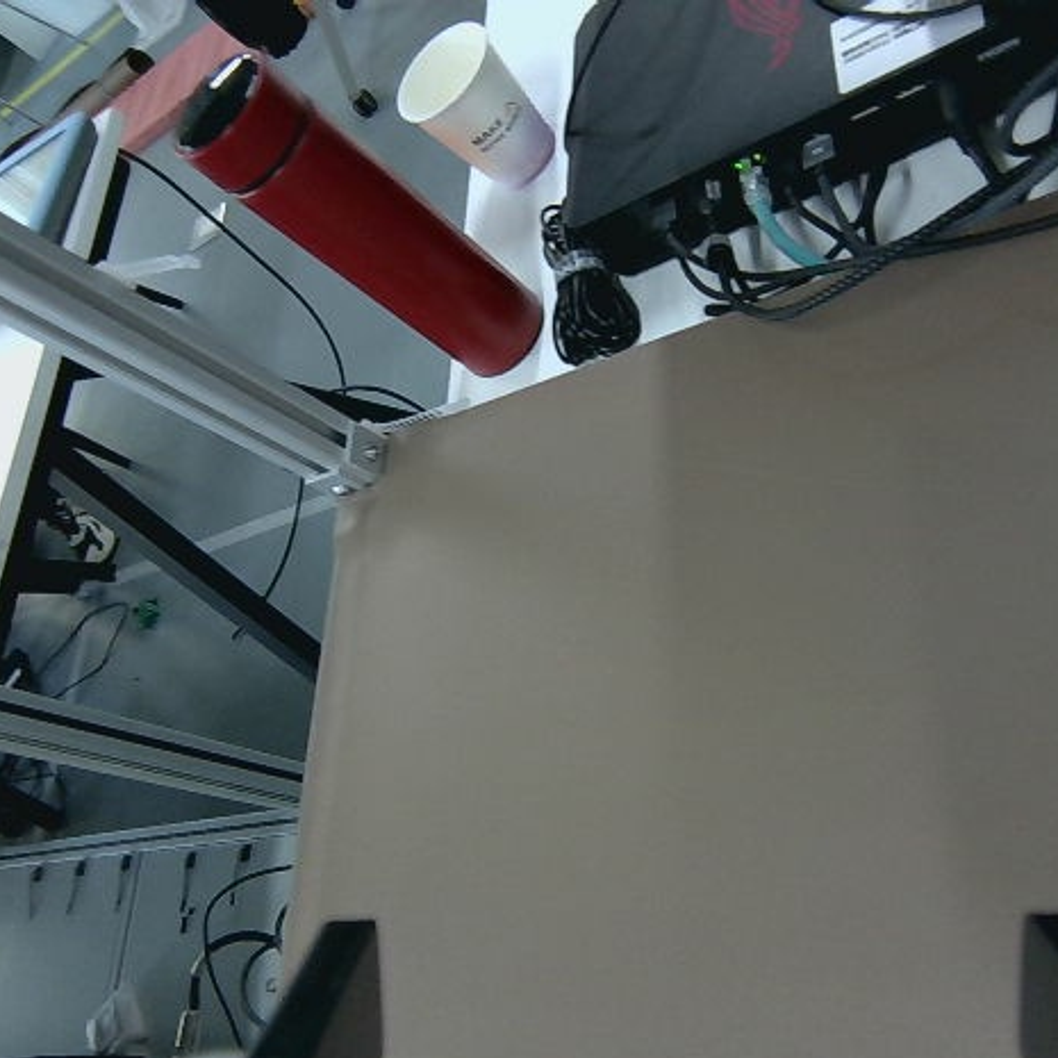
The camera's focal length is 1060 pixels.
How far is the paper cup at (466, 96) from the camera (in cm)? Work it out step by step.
True size ≈ 10.3 cm
Edges: (420, 50), (539, 169)
Size in the image = √((539 − 420)² + (169 − 50)²) = 168 px
Depth = focal length × true size ÷ size in the image = 1060 × 10.3 ÷ 168 = 65.0 cm
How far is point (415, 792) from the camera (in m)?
0.496
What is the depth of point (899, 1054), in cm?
33.7
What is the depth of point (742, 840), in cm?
39.4
